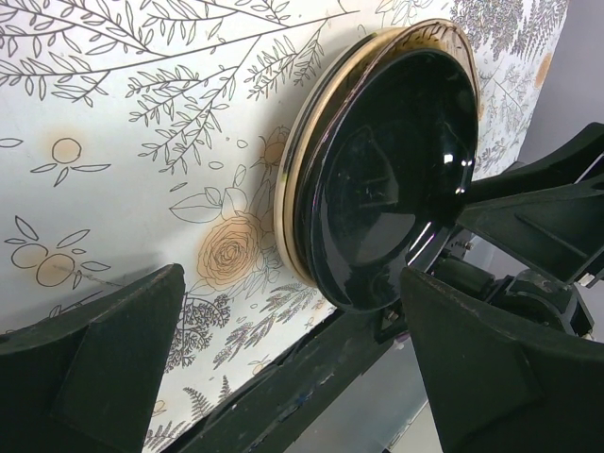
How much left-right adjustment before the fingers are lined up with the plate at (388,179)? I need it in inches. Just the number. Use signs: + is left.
-2.3
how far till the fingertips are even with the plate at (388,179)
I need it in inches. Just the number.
3.4
